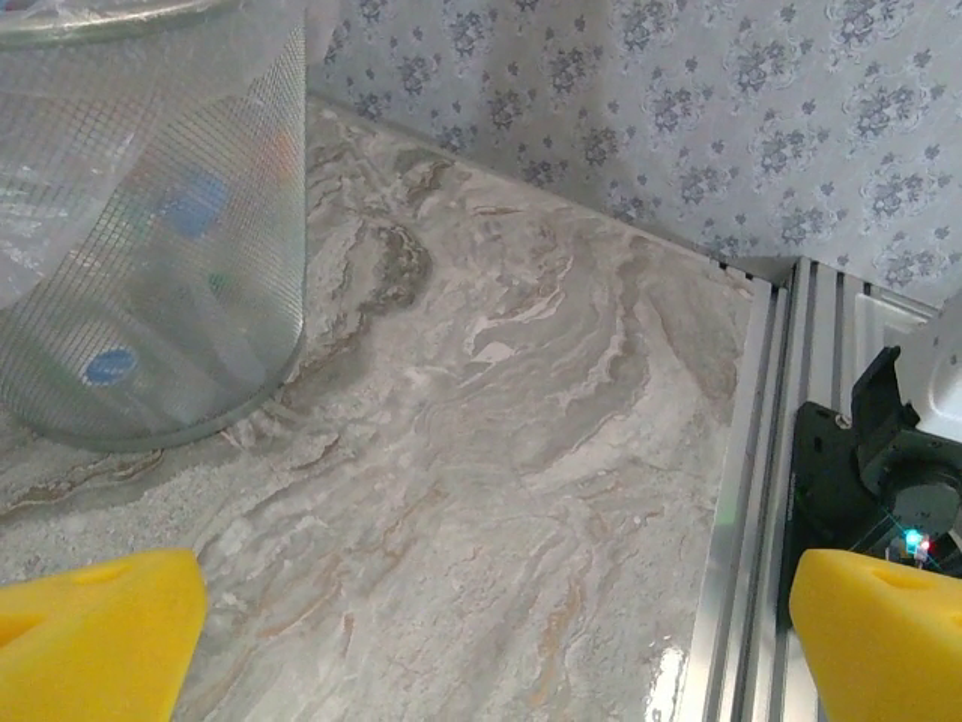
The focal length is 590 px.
For a student exercise: find the displacement, in the gripper frame, from the fingertips to the bin at pixel (152,116).
(a) right by 128mm, down by 60mm, forward by 164mm
(b) left by 128mm, down by 60mm, forward by 164mm
(c) right by 128mm, up by 60mm, forward by 164mm
(d) left by 128mm, up by 60mm, forward by 164mm
d
Under 650mm from my fingertips to the blue label at pixel (111,364)?
(a) No
(b) Yes
b
